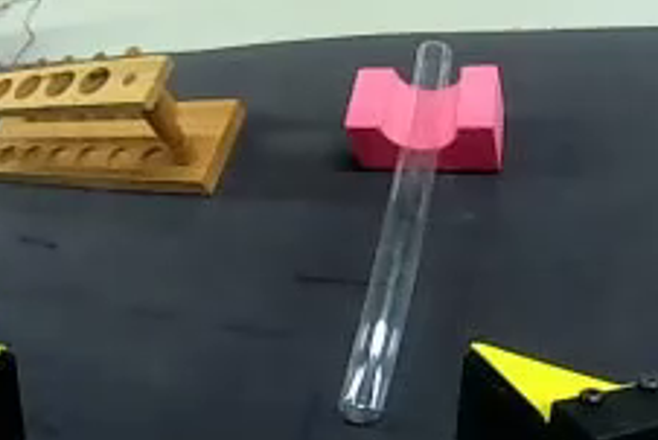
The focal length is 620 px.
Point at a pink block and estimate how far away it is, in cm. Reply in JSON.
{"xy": [458, 123], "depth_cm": 29.5}
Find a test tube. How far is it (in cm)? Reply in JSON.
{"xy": [406, 211], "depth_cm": 30.3}
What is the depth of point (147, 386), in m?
0.300
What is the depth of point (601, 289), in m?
0.244
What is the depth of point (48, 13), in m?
2.588
